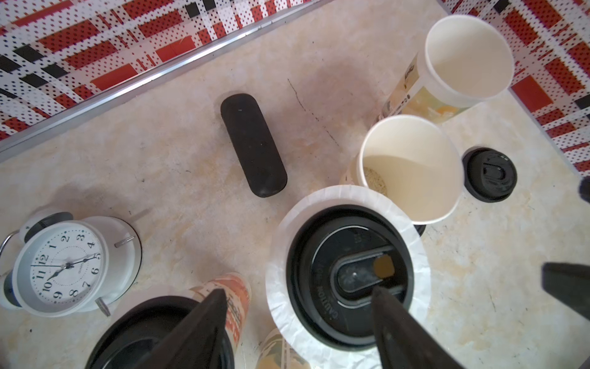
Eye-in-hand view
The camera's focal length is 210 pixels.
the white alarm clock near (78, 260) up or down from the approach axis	Down.
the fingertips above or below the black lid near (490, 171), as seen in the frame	Below.
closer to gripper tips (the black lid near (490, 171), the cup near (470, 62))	The cup.
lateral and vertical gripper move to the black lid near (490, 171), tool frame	Right: 32 centimeters / down: 5 centimeters.
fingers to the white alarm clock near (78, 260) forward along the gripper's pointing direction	13 centimeters.
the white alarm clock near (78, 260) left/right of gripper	Left.
